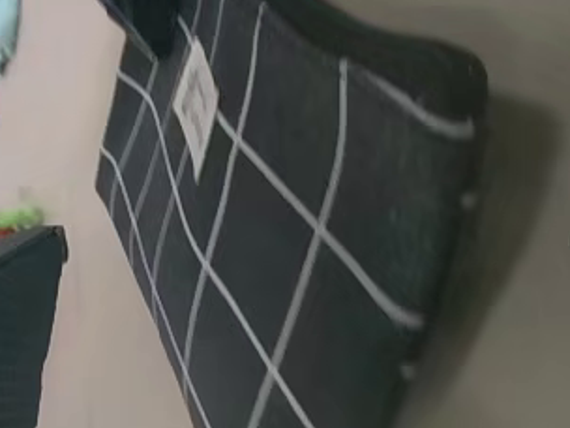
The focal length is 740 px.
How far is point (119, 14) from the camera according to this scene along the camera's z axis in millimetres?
240

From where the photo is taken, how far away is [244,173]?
7.08 inches

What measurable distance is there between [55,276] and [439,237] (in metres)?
0.061

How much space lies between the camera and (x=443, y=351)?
0.451 ft

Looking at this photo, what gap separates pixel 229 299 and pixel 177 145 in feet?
0.202

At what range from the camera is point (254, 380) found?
172mm

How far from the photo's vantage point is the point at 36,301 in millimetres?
87

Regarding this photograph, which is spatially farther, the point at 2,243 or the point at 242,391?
the point at 242,391

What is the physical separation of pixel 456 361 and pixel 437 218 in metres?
0.030

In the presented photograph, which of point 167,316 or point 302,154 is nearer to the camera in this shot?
point 302,154

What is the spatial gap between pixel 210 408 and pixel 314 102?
0.090 m

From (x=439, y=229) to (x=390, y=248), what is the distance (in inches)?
0.44

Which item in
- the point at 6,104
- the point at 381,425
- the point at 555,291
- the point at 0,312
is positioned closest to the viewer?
the point at 0,312

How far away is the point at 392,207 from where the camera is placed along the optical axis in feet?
0.417

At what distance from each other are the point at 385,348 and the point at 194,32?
0.121m

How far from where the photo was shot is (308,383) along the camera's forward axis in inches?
5.97

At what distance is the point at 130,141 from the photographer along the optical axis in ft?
0.909

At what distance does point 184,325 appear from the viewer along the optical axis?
21.2cm

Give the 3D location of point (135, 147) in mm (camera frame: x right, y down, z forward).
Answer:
(-55, -24, 269)

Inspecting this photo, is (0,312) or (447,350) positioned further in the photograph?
(447,350)

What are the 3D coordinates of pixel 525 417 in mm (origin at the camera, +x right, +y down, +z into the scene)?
(38, 32, 118)

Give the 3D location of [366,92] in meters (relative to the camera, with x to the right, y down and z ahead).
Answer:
(0.014, -0.021, 0.130)

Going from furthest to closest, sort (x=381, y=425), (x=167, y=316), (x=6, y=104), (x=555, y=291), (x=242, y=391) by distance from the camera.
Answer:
(x=6, y=104) → (x=167, y=316) → (x=242, y=391) → (x=381, y=425) → (x=555, y=291)
